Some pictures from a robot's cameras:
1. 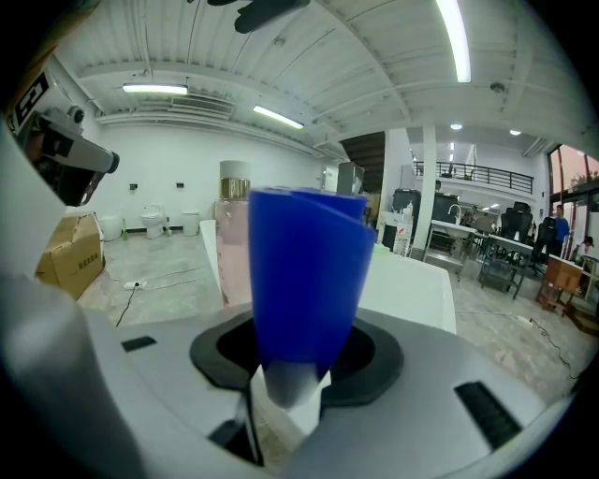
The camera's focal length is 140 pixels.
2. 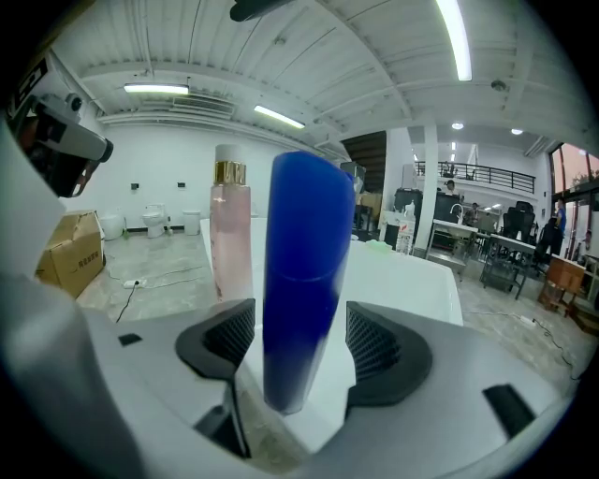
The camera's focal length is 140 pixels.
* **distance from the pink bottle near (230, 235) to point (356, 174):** 3.8 metres.
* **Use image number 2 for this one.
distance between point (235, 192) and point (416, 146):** 8.4 metres.
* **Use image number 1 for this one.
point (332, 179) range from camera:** 5.3 metres.
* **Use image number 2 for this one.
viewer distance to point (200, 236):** 2.5 metres.
